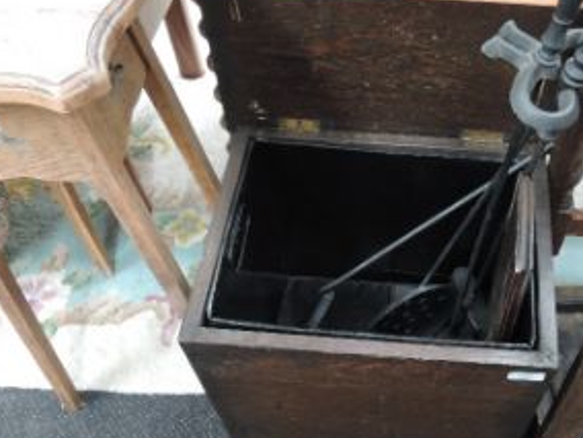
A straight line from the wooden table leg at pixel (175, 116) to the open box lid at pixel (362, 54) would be 282 mm long.
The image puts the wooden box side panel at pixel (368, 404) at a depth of 1027 mm.
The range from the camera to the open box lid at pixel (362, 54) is 1034 mm.
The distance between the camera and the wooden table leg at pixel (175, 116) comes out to 1160 mm.
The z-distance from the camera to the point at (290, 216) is 1212 mm.
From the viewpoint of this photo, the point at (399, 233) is 1247 mm away.
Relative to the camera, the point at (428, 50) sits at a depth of 1022 mm.
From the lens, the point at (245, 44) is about 1038 mm away.
